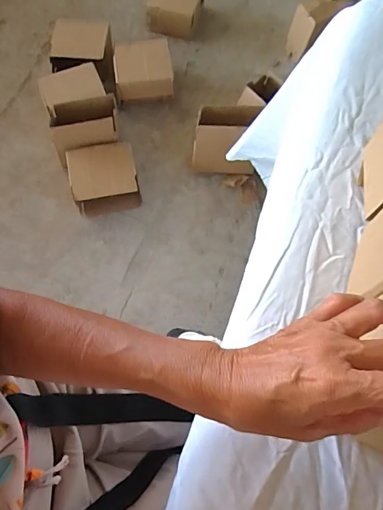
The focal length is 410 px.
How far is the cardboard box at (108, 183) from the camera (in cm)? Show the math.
Opposite edges: (96, 145), (109, 212)
True size ≈ 18.9 cm
Size in the image = √((109 - 96)² + (212 - 145)²) = 68 px
Depth = focal length × true size / size in the image = 410 × 18.9 / 68 = 114.0 cm
